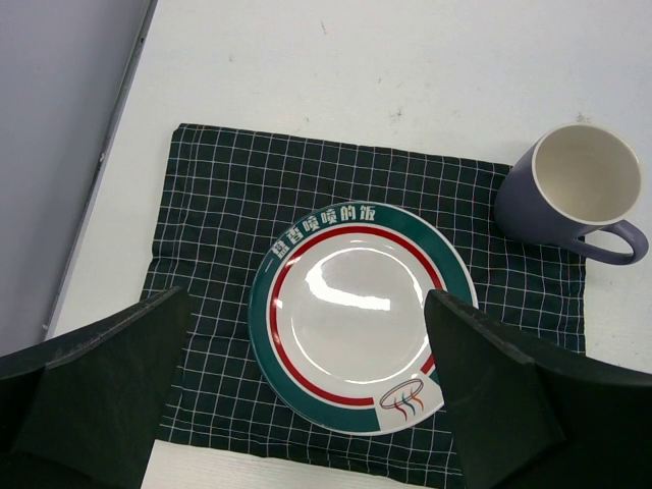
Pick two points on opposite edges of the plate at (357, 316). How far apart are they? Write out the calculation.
Real size ≈ 19.8 cm
Edges: (320, 425), (394, 205)
Size in the image = sqrt((394 - 320)^2 + (425 - 205)^2) = 232 px
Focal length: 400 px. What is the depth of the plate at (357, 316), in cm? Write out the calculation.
Depth = focal length * real size / size in the image = 400 * 19.8 / 232 = 34.1 cm
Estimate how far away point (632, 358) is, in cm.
35.1
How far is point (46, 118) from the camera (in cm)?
37.4
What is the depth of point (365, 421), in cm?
32.2
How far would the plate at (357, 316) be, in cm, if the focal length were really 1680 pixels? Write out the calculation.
Depth = focal length * real size / size in the image = 1680 * 19.8 / 232 = 143.4 cm
